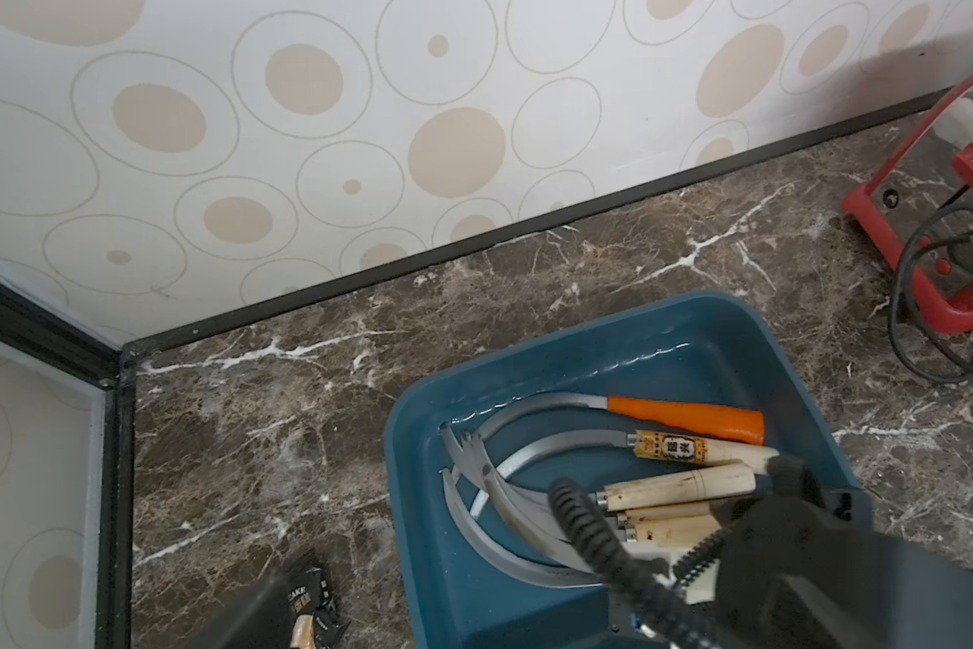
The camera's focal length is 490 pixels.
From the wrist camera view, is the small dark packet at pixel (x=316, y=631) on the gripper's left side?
yes
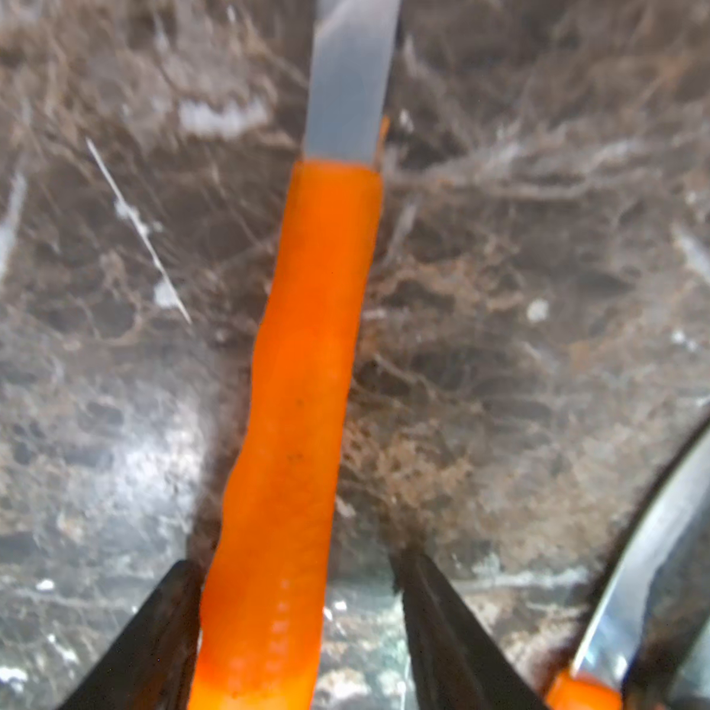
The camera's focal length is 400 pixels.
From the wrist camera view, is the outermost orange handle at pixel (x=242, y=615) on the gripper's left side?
yes
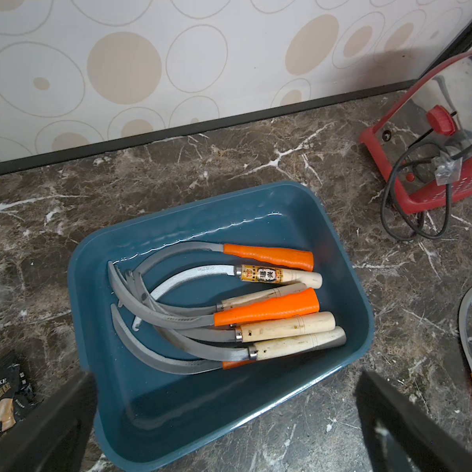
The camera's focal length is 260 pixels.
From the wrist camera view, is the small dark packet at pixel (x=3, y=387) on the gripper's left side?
yes
